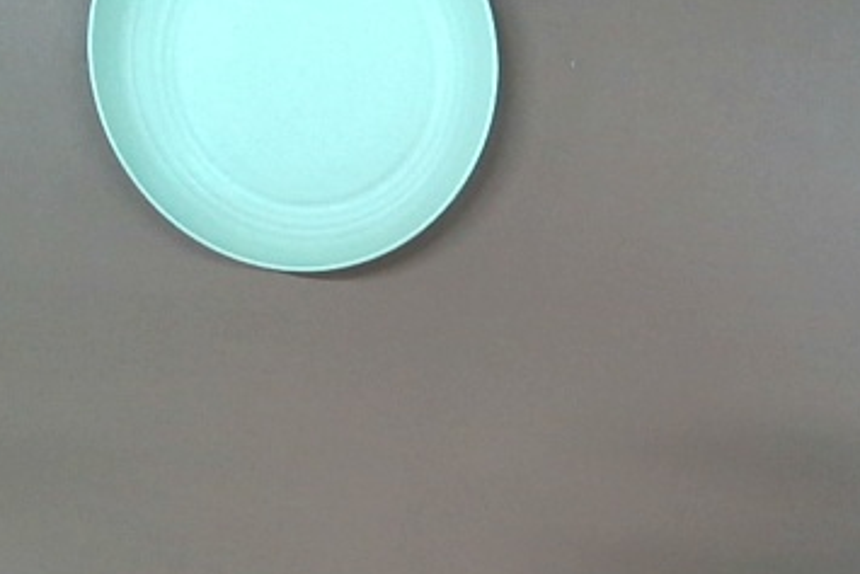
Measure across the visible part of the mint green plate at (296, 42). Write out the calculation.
Physical size ≈ 22.6 cm
Edge pixels: (88, 55), (495, 55)
Size in the image = 495 - 88 = 407 px
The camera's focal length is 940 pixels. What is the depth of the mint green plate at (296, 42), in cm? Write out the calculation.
Depth = focal length * physical size / size in the image = 940 * 22.6 / 407 = 52.2 cm
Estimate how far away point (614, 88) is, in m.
0.54
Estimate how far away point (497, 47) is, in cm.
53.4
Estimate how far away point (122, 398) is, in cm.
58.6
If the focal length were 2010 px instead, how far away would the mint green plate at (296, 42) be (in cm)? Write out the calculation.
Depth = focal length * physical size / size in the image = 2010 * 22.6 / 407 = 111.6 cm
